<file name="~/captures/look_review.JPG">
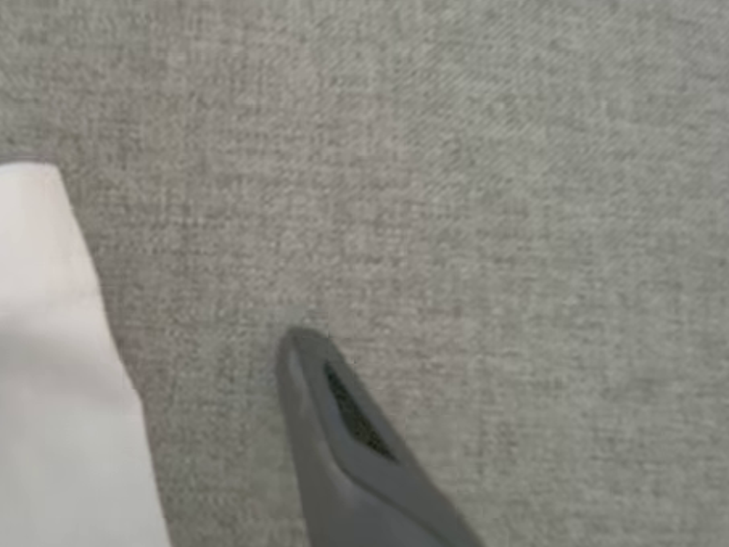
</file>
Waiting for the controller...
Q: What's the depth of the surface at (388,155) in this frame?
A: Maybe 14.2 centimeters.
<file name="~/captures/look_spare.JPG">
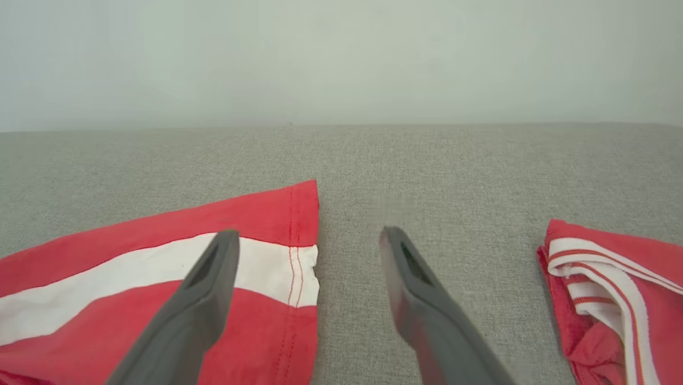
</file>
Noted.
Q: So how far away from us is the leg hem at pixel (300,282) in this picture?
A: Close to 19.5 centimeters.
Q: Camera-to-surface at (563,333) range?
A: The camera is 19.1 centimeters from the surface at (563,333).
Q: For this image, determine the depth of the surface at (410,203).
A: It's roughly 28.1 centimeters from the lens.
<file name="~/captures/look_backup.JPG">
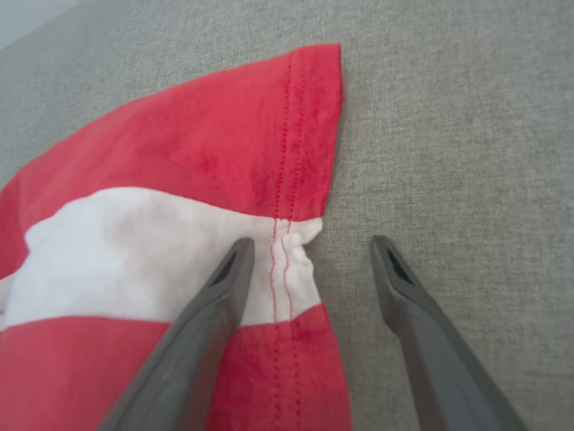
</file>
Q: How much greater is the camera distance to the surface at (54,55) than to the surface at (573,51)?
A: 18.1 centimeters, approximately.
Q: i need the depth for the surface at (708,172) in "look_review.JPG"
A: Close to 15.9 centimeters.
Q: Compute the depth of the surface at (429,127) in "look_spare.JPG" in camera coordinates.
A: It's roughly 38.5 centimeters from the lens.
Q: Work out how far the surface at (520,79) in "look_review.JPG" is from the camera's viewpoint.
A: Estimated at 15.2 centimeters.
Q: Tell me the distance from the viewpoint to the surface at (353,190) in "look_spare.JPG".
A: Roughly 29.8 centimeters from the viewpoint.
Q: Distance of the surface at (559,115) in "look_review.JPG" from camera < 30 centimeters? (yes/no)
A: Yes
